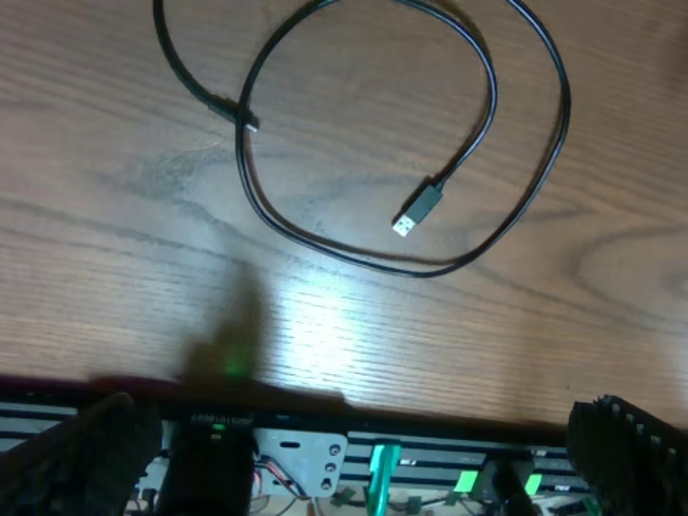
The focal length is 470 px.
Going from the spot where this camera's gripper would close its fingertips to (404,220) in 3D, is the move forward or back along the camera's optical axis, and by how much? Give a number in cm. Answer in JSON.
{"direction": "forward", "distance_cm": 22.6}

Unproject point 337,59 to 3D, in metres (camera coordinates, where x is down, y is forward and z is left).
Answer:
(-0.119, 0.280, 0.004)

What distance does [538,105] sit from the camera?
0.299 meters

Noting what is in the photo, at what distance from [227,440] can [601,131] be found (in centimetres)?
35.0

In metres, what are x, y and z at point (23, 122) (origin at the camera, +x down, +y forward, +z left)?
(-0.080, 0.282, 0.189)

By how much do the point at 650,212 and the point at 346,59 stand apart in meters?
0.250

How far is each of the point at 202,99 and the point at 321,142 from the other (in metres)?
0.075

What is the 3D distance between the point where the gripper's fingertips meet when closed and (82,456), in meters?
0.049

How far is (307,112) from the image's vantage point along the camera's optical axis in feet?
0.954

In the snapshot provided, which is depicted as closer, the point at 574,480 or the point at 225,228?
the point at 225,228

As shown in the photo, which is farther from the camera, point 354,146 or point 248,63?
point 354,146

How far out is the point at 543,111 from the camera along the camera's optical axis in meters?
0.301

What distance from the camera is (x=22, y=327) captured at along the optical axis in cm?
33.6

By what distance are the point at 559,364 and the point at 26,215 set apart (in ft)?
1.353

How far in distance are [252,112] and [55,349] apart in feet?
0.738

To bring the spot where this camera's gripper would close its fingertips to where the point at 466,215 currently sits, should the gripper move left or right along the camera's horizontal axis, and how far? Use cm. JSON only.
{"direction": "right", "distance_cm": 8.3}

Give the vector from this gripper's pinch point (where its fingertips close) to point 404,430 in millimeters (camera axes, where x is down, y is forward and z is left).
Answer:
(110, 290, -47)

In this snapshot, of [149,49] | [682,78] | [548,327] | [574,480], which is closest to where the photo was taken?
[149,49]

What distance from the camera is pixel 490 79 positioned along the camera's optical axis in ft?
0.948

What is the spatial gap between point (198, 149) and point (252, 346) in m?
0.149

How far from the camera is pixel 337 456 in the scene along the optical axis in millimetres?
372

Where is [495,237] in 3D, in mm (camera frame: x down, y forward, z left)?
(-15, 334, -110)

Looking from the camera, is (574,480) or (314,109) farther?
(574,480)

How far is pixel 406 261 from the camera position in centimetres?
33.7

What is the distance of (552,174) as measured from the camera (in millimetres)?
319

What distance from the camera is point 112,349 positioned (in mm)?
348

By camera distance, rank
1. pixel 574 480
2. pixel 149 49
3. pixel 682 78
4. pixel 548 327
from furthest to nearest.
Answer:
pixel 574 480, pixel 548 327, pixel 682 78, pixel 149 49
